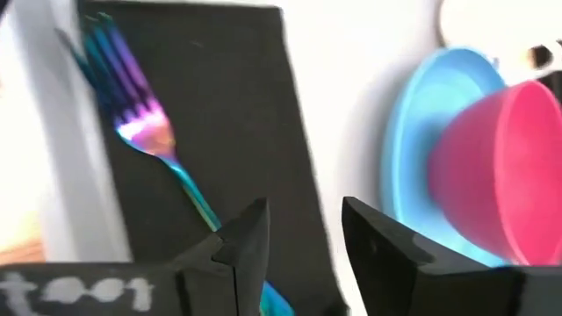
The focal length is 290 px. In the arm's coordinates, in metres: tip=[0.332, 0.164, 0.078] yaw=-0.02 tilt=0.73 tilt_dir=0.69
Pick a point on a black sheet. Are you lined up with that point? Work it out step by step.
Black sheet: pixel (207, 48)
Spot straight below the gripper: (231, 203)
Gap right in the picture ≈ -0.019 m
Gap up in the picture ≈ 0.090 m
Picture right, in the arm's axes = (cos(yaw), sin(yaw)) = (cos(-0.02), sin(-0.02)) = (1.000, -0.020)
Picture up, in the arm's axes = (-sin(yaw), cos(yaw)) = (0.020, 1.000)
Move = gap right × picture right + gap up × picture up = -0.019 × (1.000, -0.020) + 0.090 × (0.020, 1.000) = (-0.017, 0.090) m
Goal = tip + move = (0.332, 0.164) + (-0.017, 0.090) = (0.315, 0.254) m
Length of the move = √((-0.017)² + 0.090²) = 0.092 m
Lined up (within 0.02 m)? 0.092 ≥ 0.02, so no
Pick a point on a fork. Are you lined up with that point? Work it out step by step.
Fork: pixel (127, 101)
Spot straight below the gripper: (231, 203)
Gap right in the picture ≈ -0.057 m
Gap up in the picture ≈ 0.052 m
Picture right, in the arm's axes = (cos(yaw), sin(yaw)) = (cos(-0.02), sin(-0.02)) = (1.000, -0.020)
Picture up, in the arm's axes = (-sin(yaw), cos(yaw)) = (0.020, 1.000)
Move = gap right × picture right + gap up × picture up = -0.057 × (1.000, -0.020) + 0.052 × (0.020, 1.000) = (-0.056, 0.053) m
Goal = tip + move = (0.332, 0.164) + (-0.056, 0.053) = (0.276, 0.217) m
Length of the move = √((-0.056)² + 0.053²) = 0.077 m
Lined up (within 0.02 m)? 0.077 ≥ 0.02, so no
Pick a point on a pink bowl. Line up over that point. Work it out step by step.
Pink bowl: pixel (494, 168)
Spot straight below the gripper: (231, 203)
Gap right in the picture ≈ 0.155 m
Gap up in the picture ≈ 0.022 m
Picture right, in the arm's axes = (cos(yaw), sin(yaw)) = (cos(-0.02), sin(-0.02)) = (1.000, -0.020)
Picture up, in the arm's axes = (-sin(yaw), cos(yaw)) = (0.020, 1.000)
Move = gap right × picture right + gap up × picture up = 0.155 × (1.000, -0.020) + 0.022 × (0.020, 1.000) = (0.155, 0.019) m
Goal = tip + move = (0.332, 0.164) + (0.155, 0.019) = (0.487, 0.183) m
Length of the move = √(0.155² + 0.019²) = 0.156 m
Lined up to begin with (within 0.02 m)? 0.156 ≥ 0.02, so no
